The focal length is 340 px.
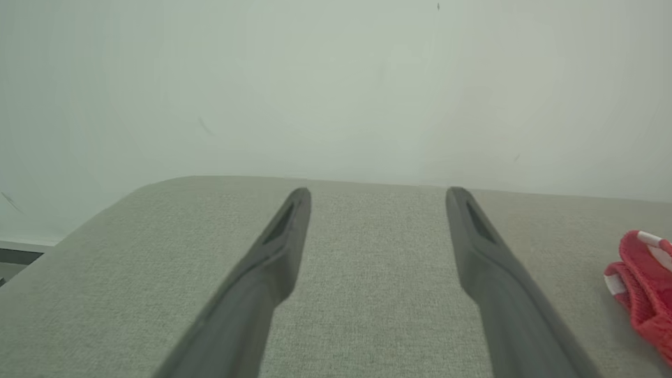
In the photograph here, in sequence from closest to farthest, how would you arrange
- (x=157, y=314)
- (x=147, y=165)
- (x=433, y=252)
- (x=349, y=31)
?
(x=157, y=314), (x=433, y=252), (x=349, y=31), (x=147, y=165)

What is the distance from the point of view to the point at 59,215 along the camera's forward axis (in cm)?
77.7

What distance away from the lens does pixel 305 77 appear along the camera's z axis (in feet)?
1.97

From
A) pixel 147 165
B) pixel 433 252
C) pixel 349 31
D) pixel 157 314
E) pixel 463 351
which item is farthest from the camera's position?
pixel 147 165

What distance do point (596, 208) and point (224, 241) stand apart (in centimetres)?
47.7

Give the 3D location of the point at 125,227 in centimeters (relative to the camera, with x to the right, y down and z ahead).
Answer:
(-23.2, 4.2, 39.7)

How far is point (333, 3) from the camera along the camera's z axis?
1.804 feet

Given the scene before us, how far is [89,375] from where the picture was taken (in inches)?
9.03

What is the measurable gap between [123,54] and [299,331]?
0.61 metres

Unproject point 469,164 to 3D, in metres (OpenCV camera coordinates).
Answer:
(0.259, -0.047, 0.629)

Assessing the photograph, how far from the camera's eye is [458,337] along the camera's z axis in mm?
238

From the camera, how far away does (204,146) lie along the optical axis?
0.67 metres

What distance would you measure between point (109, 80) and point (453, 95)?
620mm

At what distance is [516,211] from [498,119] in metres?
0.25

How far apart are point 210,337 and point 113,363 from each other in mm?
232

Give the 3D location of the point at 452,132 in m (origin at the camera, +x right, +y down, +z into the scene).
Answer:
(0.218, -0.106, 0.609)

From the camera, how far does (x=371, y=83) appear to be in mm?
592

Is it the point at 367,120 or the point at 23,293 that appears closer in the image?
the point at 23,293

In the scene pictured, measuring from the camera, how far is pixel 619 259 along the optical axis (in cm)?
30.8

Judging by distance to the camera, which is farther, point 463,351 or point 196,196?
point 196,196

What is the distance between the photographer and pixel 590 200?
44.8 centimetres

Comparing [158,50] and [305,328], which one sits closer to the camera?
[305,328]

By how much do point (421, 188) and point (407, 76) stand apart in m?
0.23
